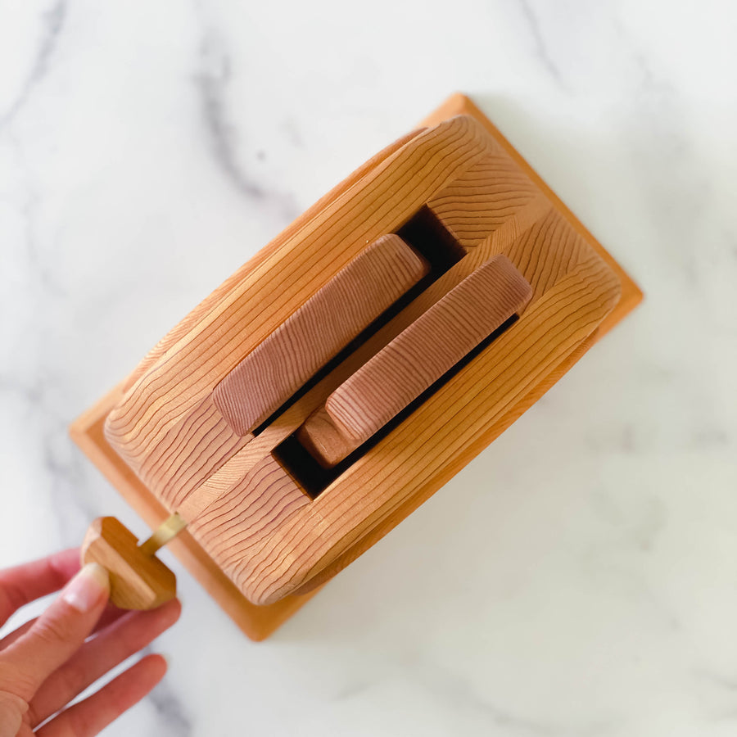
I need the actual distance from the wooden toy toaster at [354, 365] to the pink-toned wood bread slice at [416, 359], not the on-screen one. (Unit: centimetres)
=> about 3.7 centimetres
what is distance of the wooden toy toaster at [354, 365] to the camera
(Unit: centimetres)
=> about 38.0 centimetres
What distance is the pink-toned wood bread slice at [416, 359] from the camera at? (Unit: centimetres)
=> about 35.1 centimetres
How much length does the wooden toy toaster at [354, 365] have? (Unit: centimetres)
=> about 20.4 centimetres
